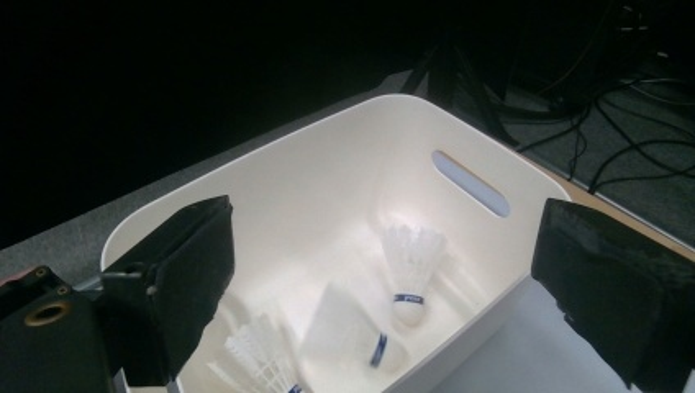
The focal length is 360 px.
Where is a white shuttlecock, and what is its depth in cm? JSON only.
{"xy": [413, 246], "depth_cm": 36.3}
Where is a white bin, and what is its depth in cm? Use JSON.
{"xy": [346, 179], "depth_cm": 34.2}
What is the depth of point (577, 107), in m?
1.457
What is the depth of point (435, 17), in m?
1.390
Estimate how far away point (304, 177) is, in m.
0.309
